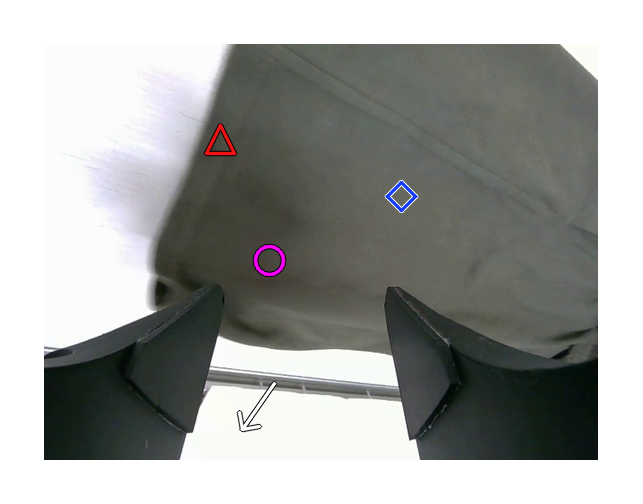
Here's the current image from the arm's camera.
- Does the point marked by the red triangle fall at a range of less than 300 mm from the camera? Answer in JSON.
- {"answer": true}
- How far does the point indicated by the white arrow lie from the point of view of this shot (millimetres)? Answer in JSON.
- {"answer_mm": 411}
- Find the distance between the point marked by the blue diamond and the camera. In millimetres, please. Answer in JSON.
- {"answer_mm": 234}
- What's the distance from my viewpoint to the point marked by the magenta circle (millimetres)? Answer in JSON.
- {"answer_mm": 245}
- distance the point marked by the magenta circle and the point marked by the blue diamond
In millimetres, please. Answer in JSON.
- {"answer_mm": 103}
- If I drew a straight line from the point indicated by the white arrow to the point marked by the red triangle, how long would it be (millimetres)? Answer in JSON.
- {"answer_mm": 357}
